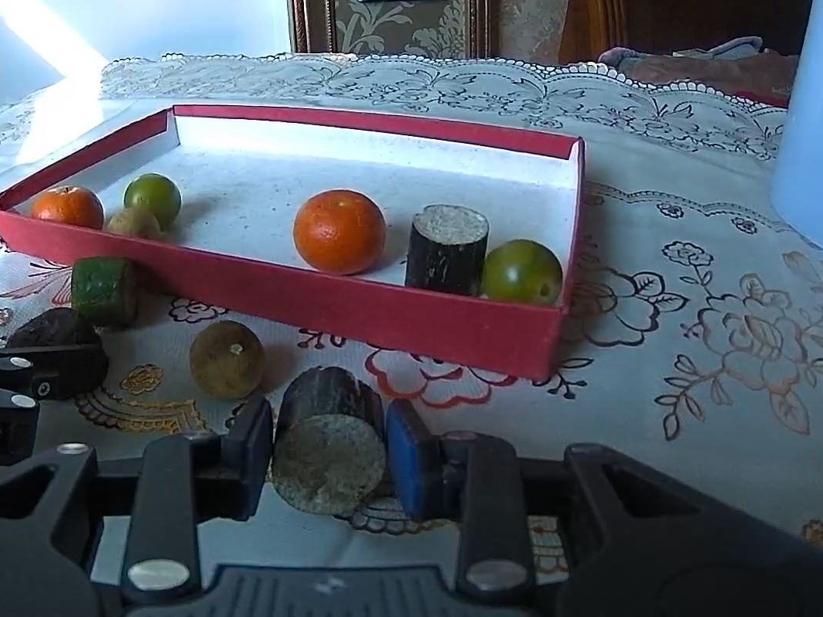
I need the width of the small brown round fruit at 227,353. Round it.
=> 3 centimeters.
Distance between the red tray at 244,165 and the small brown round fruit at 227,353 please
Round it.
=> 23 centimeters.
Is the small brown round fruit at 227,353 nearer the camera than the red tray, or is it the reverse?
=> The small brown round fruit.
